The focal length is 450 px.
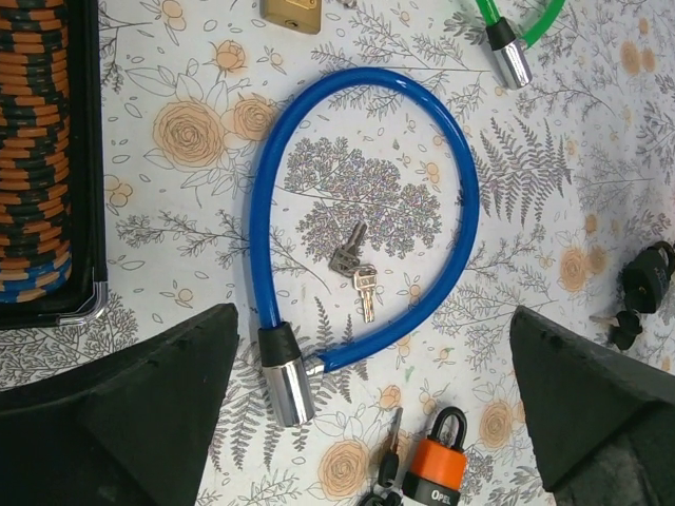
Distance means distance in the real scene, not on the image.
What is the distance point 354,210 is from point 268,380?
127mm

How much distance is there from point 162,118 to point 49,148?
69 mm

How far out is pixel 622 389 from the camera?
77mm

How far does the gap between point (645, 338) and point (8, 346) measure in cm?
57.6

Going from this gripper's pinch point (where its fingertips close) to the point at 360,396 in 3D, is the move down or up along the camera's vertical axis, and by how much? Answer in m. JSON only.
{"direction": "down", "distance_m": 0.080}

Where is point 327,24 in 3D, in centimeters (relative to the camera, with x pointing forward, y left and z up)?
(31.3, 0.6, 15.7)

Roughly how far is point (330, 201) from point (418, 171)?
0.080 metres

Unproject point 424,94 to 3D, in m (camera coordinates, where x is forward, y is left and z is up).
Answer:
(0.336, -0.066, 0.119)

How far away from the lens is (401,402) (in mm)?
332

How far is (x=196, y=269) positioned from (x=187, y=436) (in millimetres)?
165

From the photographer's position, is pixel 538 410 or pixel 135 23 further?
pixel 135 23

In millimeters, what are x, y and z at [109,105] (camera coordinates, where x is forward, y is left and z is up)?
(252, 121, 78)

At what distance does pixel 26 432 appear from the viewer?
65 millimetres

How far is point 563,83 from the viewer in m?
0.431

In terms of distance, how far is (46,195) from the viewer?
8.10 inches

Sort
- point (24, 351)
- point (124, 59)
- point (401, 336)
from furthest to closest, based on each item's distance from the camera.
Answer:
1. point (401, 336)
2. point (124, 59)
3. point (24, 351)

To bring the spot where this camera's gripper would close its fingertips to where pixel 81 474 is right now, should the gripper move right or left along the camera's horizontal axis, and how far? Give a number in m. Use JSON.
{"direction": "left", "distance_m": 0.052}

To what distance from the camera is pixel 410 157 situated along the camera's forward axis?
0.343 m

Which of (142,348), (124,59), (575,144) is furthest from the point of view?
(575,144)

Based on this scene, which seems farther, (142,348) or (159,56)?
(159,56)

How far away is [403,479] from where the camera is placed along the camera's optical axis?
329 millimetres

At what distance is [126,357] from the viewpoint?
100mm

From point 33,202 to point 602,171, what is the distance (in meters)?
0.488

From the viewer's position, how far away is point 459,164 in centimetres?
35.9

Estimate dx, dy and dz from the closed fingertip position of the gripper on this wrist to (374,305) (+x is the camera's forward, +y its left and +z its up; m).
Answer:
(0.175, -0.017, -0.017)

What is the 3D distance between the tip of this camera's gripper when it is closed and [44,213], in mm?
153
